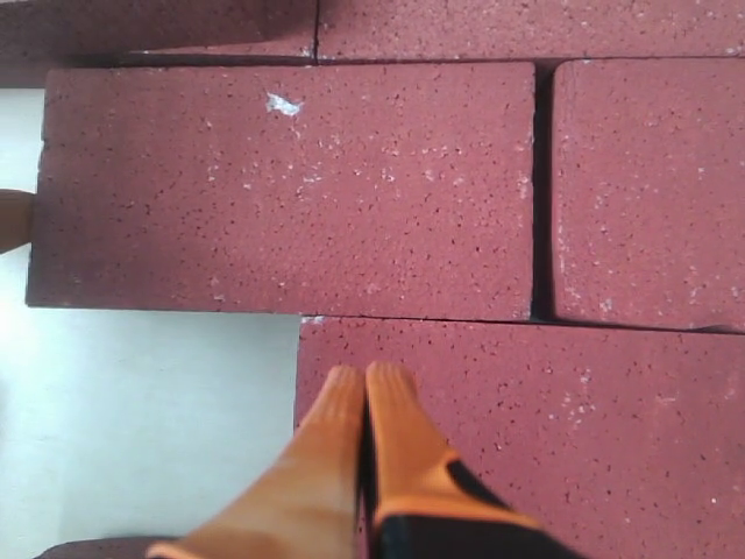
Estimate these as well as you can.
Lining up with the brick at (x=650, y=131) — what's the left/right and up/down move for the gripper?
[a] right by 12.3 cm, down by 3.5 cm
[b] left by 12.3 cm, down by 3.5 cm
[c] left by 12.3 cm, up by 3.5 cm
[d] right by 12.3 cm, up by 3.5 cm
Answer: d
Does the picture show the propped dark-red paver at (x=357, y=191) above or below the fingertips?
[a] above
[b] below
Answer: a
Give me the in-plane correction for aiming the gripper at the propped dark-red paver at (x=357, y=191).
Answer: Left by 0.4 cm, up by 0.7 cm.
